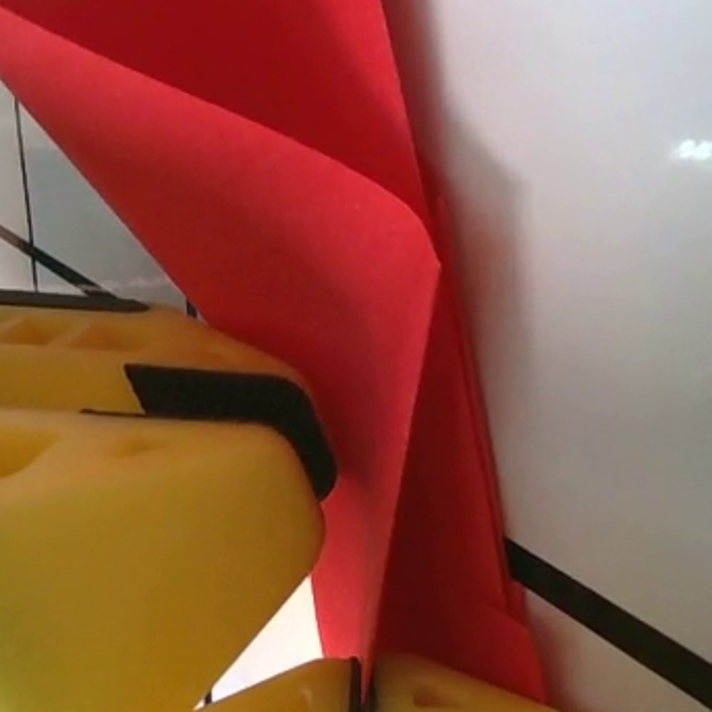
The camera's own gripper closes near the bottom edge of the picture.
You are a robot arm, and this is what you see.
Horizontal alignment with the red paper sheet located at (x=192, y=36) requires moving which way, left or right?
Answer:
Left
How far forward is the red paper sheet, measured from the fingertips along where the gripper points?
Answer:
3.5 centimetres
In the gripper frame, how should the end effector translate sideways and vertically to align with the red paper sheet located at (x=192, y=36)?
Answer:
2.0 centimetres to the left, 6.8 centimetres up
